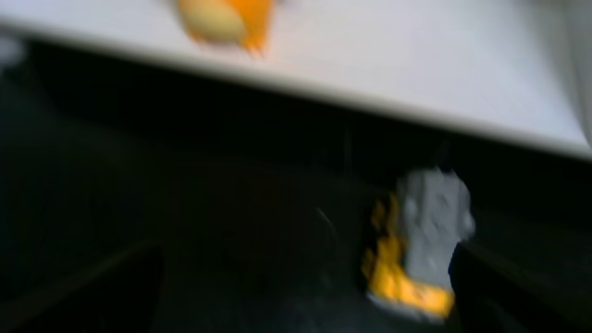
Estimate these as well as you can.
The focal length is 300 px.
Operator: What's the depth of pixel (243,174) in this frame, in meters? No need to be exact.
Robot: Around 0.28 meters.
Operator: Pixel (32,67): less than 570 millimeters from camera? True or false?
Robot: True.
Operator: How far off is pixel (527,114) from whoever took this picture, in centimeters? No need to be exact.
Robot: Around 21 centimeters.
